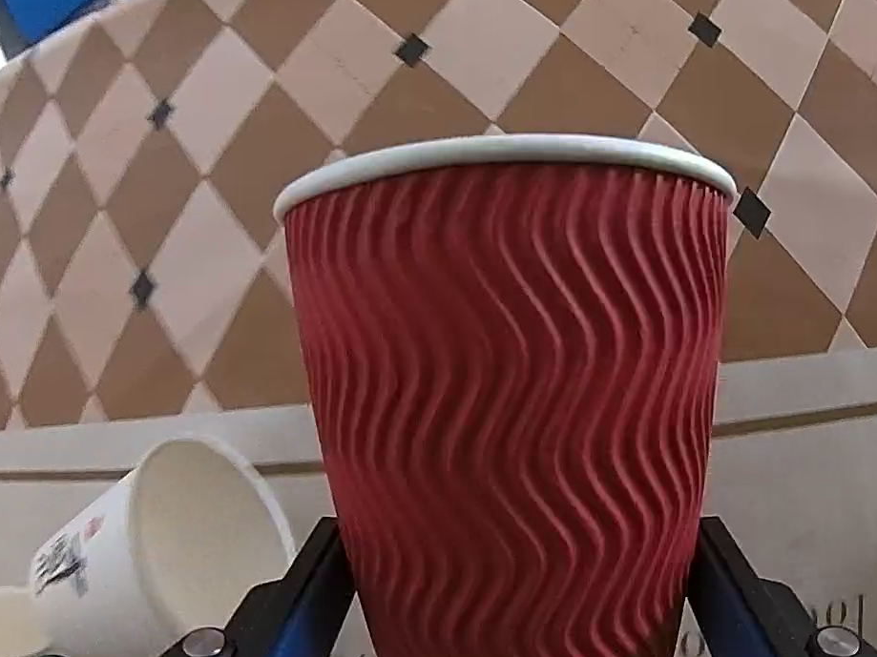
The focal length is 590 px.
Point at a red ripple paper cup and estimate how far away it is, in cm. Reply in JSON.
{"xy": [514, 449], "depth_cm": 7.9}
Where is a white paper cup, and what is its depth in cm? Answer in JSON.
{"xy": [161, 564], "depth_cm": 13.4}
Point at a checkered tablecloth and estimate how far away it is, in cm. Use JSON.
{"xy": [562, 10], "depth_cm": 21.2}
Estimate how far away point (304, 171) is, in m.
0.21
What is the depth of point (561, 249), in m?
0.07
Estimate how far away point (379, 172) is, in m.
0.07
